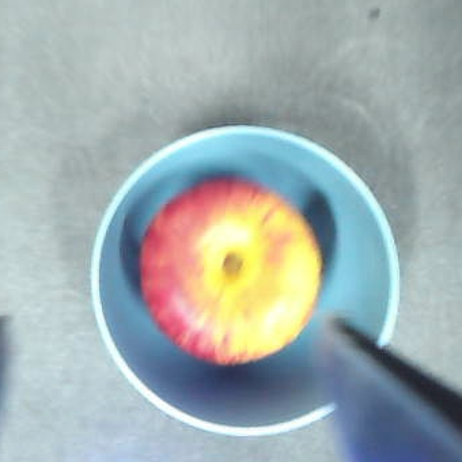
[request] Edge to edge, how wide is the apple?
[reply] 0.071m.
[request] In the actual world, the blue bowl at (271,394) is how far from the apple at (231,261)?
[reply] 0.063m.
[request] How far is the blue bowl from where the picture was taken?
[reply] 0.256m.
